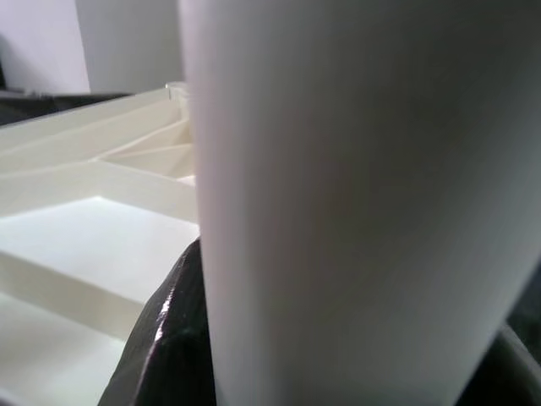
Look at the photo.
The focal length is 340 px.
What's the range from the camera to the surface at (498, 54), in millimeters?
40 mm, roughly.

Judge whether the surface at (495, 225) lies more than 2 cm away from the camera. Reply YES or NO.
YES

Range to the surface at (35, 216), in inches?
That's 9.3 in.

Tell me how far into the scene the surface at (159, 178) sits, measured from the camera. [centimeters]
Close to 25.8 cm.

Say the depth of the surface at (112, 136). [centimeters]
34.9 cm.

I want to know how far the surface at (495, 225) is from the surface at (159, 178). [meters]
That's roughly 0.239 m.

